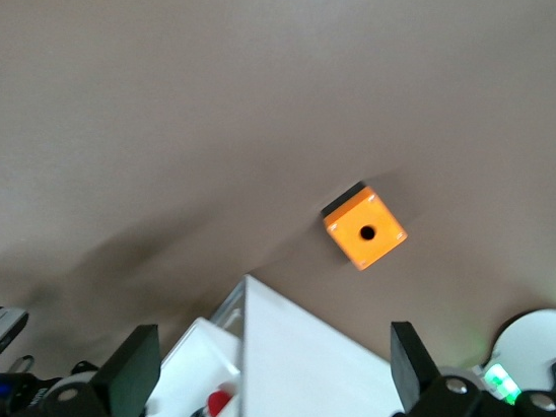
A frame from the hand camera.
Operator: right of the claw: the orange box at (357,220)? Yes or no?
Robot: yes
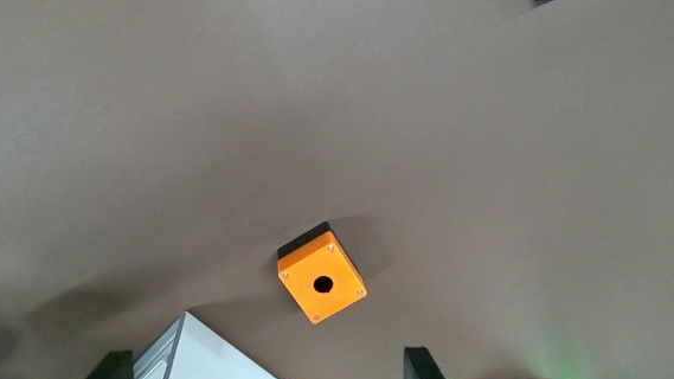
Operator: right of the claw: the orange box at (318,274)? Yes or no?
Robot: yes
